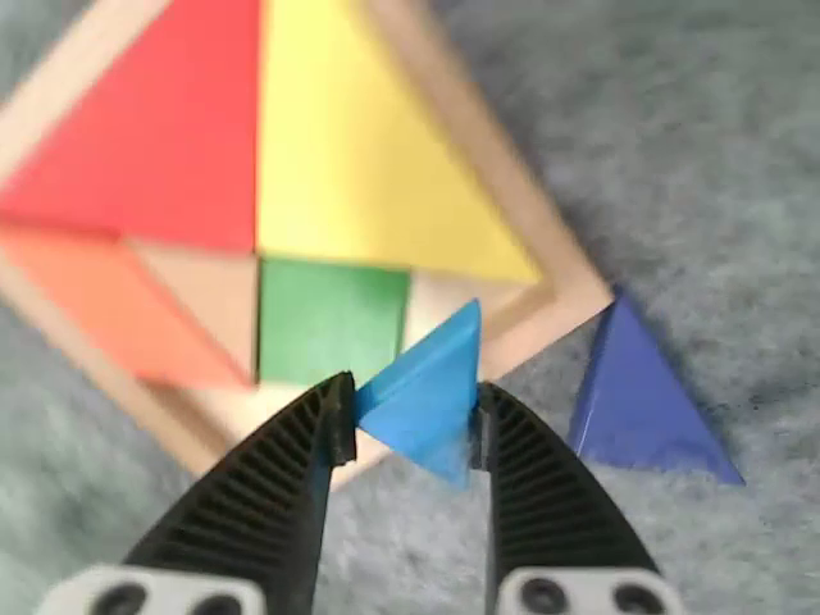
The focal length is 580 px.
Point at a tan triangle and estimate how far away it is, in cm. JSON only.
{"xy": [205, 288], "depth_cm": 15.3}
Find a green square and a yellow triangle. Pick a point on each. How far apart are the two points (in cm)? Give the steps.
Green square: pixel (331, 320), depth ≈ 15.1 cm
Yellow triangle: pixel (359, 167), depth ≈ 13.4 cm
Difference in the image plane ≈ 3.7 cm
Depth difference = 15.1 − 13.4 = 1.7 cm
Straight-line distance = √(difference in the image plane² + depth difference²) = √(3.7² + 1.7²) = 4.1 cm
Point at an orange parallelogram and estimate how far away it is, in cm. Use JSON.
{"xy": [91, 288], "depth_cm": 15.7}
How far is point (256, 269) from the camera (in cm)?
14.8
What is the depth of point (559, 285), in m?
0.140
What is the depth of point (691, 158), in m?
0.134
